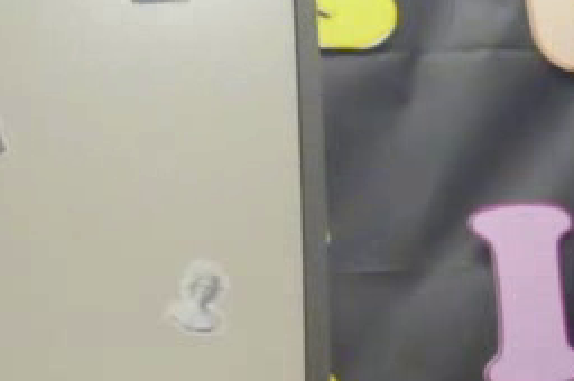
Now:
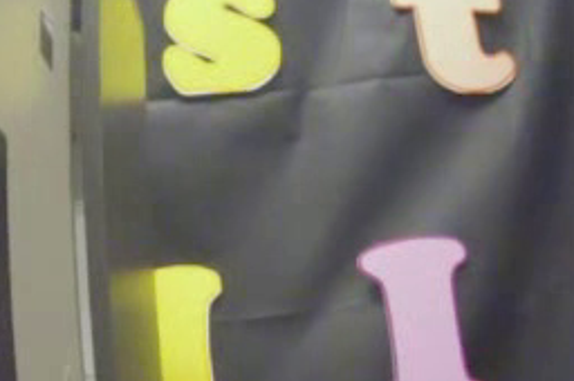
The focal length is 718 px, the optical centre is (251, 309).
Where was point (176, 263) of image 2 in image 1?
hidden
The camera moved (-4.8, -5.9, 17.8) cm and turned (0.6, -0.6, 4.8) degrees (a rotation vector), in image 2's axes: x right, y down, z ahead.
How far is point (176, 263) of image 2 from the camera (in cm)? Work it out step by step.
Same point in image 1: hidden, so can't triangulate
Depth: about 91.4 cm
